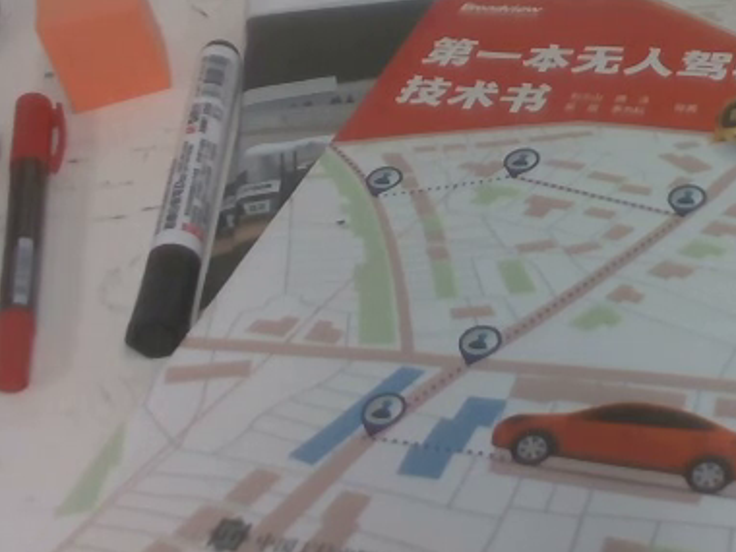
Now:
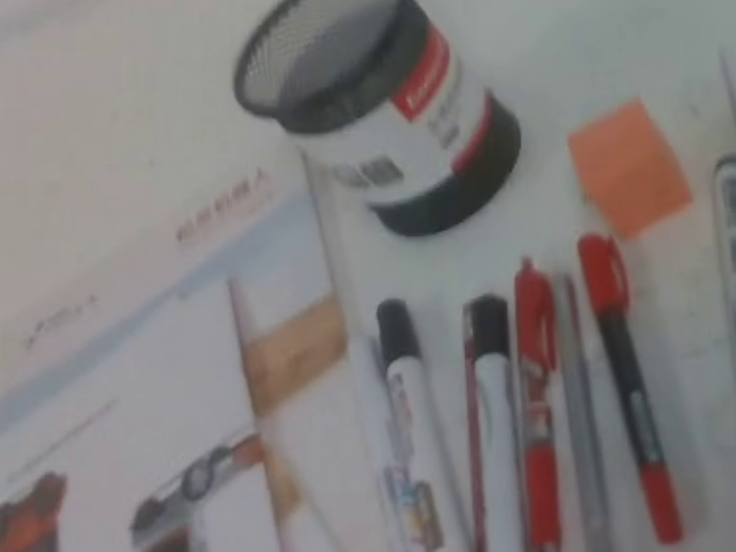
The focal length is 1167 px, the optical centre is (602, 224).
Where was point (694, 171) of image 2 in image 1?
[181, 59]
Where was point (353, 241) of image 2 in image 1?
out of view
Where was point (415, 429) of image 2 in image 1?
out of view
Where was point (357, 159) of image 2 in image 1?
out of view
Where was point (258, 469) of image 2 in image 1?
out of view
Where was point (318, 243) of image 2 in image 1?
out of view
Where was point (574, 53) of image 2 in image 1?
out of view
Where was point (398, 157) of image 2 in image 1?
out of view
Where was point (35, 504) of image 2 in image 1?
out of view
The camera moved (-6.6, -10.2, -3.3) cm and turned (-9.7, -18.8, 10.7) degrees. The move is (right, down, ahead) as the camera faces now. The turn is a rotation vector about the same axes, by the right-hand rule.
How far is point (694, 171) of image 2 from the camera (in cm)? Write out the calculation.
In image 1: (181, 59)
Lens distortion: small
Without the rotation = (181, 59) rotated by (9.7, 18.8, -10.7) degrees = (532, -87)
Parallax in y = -87 - 171 = -258 px
Pixels from centre = -87 - 224 = -311 px
Depth = (focal length · move down - pixels from centre · move ahead) / parallax = (1167 · (-10.2) - (-311) · (-3.3)) / (-258) = (-11903.4 - 1026.3) / (-258) = -12929.7 / (-258) = 50.1 cm
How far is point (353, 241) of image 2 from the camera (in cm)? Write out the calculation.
In image 1: out of view, so can't triangulate
Depth ≈ 58.9 cm
